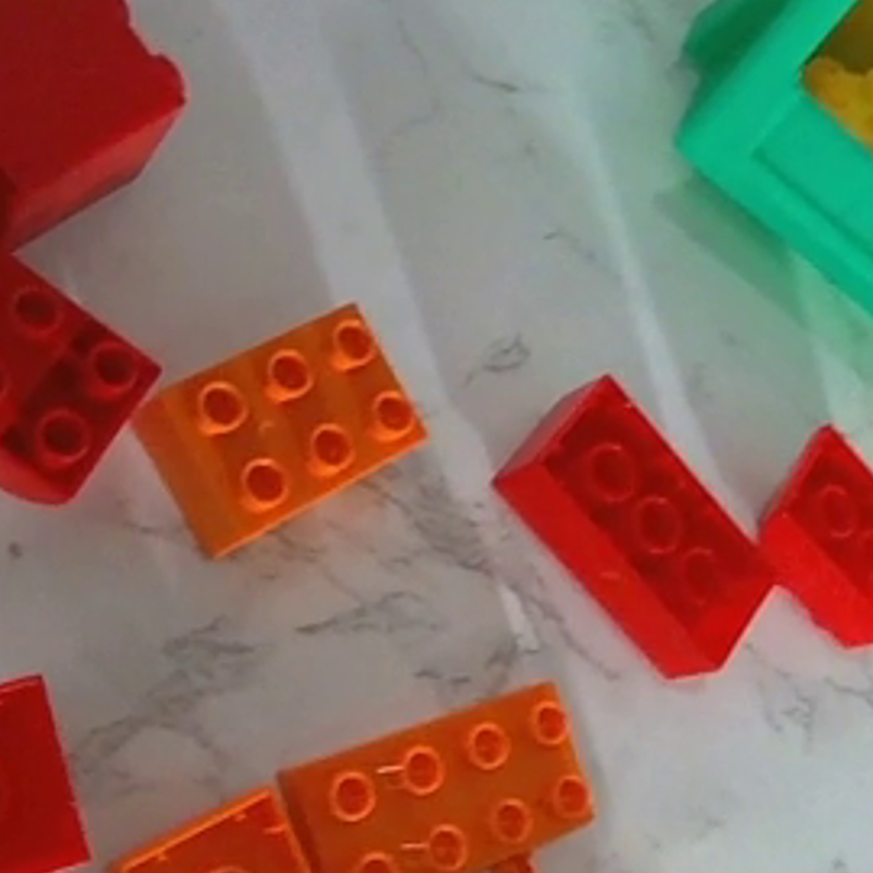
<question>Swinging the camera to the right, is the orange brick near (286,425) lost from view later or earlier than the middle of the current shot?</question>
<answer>earlier</answer>
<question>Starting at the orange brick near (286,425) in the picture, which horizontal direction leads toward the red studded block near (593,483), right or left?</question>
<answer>right</answer>
